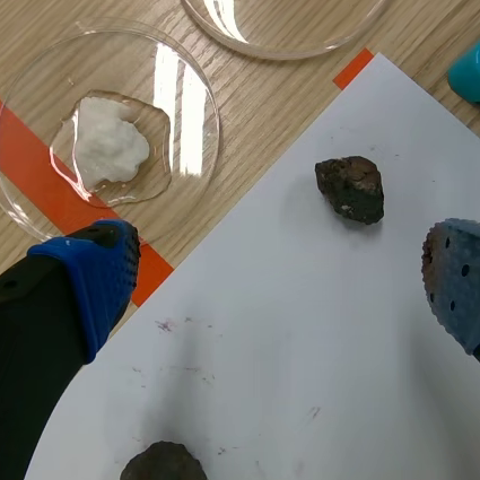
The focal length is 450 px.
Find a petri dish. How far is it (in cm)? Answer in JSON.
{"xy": [264, 14], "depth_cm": 17.8}
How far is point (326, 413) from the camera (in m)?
0.160
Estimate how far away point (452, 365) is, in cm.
16.0
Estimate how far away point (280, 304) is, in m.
0.165
